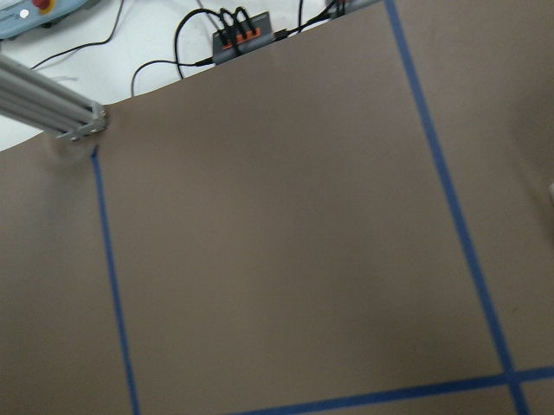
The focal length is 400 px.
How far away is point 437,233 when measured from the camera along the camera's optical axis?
38.5 cm

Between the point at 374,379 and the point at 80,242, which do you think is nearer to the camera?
the point at 374,379

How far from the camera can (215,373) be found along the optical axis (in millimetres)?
434

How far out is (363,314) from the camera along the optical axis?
0.396m

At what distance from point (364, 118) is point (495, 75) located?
129mm

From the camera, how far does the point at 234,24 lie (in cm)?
53.9

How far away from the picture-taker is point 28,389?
1.667 feet

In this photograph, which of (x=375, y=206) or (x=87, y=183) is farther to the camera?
(x=87, y=183)

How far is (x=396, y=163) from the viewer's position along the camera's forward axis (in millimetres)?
405

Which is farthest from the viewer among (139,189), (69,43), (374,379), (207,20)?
(69,43)

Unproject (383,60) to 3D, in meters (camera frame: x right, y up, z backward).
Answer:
(0.112, 0.155, -0.424)

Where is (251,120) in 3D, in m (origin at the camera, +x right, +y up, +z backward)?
(-0.031, 0.099, -0.461)

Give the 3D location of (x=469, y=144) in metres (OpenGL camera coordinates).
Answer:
(0.185, 0.059, -0.386)

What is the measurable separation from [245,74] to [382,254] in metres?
0.258

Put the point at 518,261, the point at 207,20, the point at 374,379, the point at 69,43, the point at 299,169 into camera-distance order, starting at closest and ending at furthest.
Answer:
the point at 518,261 → the point at 374,379 → the point at 299,169 → the point at 207,20 → the point at 69,43

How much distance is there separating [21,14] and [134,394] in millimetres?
680

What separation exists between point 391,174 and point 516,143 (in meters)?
0.116

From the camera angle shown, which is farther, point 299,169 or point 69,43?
point 69,43

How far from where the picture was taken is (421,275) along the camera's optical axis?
0.384 metres

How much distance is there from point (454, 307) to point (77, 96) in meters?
0.469

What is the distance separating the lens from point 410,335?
0.380 metres

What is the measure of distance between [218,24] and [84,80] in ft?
0.856

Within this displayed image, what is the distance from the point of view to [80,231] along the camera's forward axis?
0.515 meters
